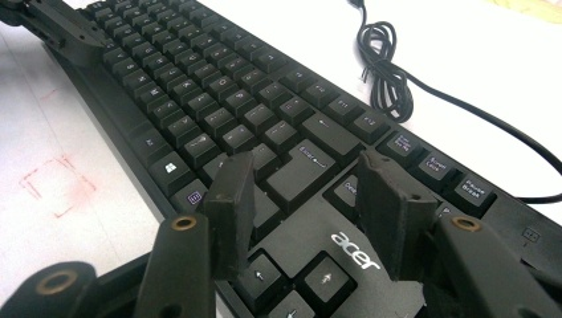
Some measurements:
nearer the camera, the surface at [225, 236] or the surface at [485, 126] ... the surface at [225, 236]
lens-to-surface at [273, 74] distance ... 0.19 meters
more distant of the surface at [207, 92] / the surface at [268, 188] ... the surface at [207, 92]
